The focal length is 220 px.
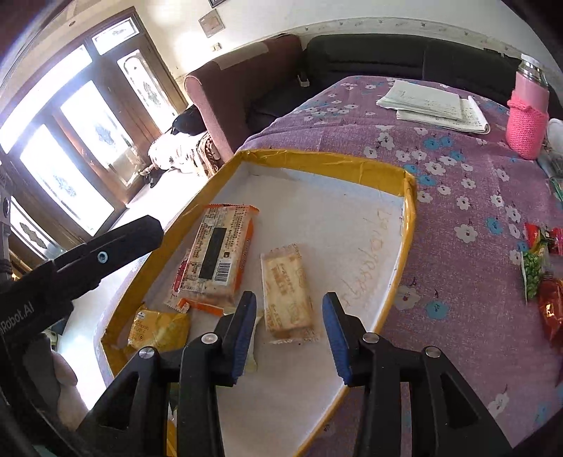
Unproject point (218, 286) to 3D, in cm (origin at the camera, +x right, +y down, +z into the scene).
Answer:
(-6.2, 3.9, 18.3)

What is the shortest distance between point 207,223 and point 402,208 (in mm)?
206

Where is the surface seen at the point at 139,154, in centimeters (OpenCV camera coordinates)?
(-201.5, -119.8, 227.2)

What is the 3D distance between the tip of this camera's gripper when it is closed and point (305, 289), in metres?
0.04

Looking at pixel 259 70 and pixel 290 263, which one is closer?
pixel 290 263

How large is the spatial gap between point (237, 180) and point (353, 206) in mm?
157

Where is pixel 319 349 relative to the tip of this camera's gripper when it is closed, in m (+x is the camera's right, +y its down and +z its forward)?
(0.023, 0.045, 0.020)

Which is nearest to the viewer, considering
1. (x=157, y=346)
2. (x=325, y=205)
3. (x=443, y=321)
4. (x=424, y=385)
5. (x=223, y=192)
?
(x=424, y=385)

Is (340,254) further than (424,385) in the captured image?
Yes

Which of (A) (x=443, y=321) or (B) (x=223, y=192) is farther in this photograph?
(B) (x=223, y=192)

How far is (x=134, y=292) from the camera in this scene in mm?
199

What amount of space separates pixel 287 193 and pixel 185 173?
215.0cm

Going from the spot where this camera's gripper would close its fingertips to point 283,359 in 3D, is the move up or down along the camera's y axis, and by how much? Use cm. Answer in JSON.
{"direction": "down", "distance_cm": 5.5}

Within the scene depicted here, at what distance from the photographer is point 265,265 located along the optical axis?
192 millimetres

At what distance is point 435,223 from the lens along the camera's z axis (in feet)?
0.58

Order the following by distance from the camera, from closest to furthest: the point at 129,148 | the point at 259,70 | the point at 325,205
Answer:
the point at 325,205 < the point at 259,70 < the point at 129,148

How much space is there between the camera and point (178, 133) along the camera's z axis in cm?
164.4

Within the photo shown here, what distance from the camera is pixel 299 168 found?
9.73 inches

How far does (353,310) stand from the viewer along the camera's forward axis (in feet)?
0.52

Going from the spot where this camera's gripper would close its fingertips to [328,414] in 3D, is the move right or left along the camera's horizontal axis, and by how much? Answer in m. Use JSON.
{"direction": "right", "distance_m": 0.022}

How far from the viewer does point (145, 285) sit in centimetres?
20.9

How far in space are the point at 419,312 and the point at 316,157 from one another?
0.18 m

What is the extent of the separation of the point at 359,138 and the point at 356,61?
126.3 centimetres

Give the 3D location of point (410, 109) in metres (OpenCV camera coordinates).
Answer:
(0.219, -0.236, 0.286)

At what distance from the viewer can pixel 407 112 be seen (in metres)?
0.29

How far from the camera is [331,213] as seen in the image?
0.715ft

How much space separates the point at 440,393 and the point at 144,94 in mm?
3382
